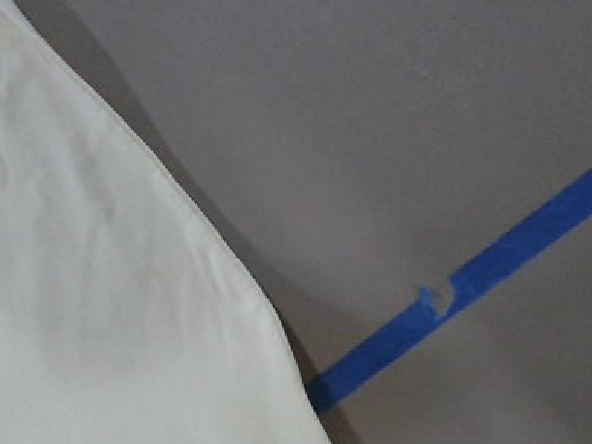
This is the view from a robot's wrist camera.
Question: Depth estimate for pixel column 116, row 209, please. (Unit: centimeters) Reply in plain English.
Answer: Along the camera's viewing axis, pixel column 116, row 209 is 23.6 cm out.

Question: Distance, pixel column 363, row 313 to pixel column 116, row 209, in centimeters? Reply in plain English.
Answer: The real-world distance between pixel column 363, row 313 and pixel column 116, row 209 is approximately 8.9 cm.

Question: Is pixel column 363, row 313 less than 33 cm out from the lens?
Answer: yes

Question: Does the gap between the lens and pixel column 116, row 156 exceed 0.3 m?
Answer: no

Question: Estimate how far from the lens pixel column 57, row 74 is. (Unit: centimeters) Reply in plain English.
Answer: The distance between the lens and pixel column 57, row 74 is 24.6 cm.

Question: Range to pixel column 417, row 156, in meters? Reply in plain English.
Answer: Measured from the camera, pixel column 417, row 156 is 0.208 m away.

